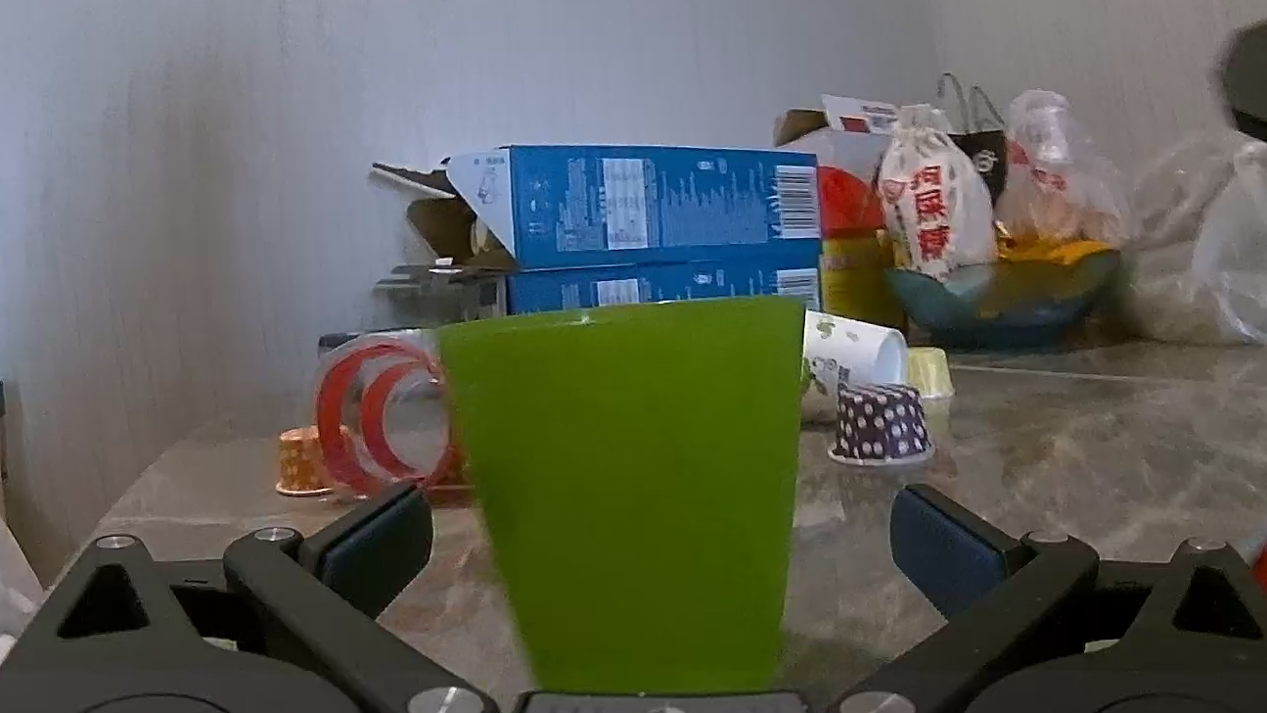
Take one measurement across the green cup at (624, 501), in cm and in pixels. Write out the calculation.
Real span ≈ 5.3 cm
Edge pixels: (483, 510), (793, 491)
Span in pixels = sqrt((793 - 483)^2 + (510 - 491)^2) = 311 px
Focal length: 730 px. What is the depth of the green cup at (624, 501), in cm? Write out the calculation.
Distance = focal length * real span / span in pixels = 730 * 5.3 / 311 = 12.4 cm
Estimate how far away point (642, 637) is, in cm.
11.7
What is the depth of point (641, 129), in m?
0.90
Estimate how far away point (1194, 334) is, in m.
0.48
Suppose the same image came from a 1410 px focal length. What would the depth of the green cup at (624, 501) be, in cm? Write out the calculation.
Distance = focal length * real span / span in pixels = 1410 * 5.3 / 311 = 24.0 cm
